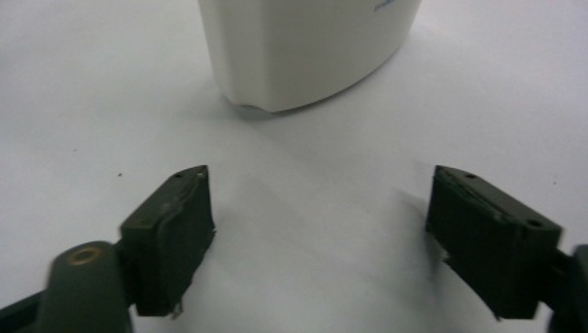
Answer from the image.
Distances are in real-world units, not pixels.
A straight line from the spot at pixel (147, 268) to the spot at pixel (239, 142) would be 67 mm long.
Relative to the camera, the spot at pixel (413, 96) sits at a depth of 131 mm.
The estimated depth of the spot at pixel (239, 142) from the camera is 121 mm.
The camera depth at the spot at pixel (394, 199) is 110 mm.
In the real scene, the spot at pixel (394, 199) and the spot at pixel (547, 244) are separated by 52 mm, point to point.
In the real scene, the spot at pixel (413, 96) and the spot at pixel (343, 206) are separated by 61 mm, point to point.
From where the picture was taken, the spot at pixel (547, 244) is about 59 mm away.
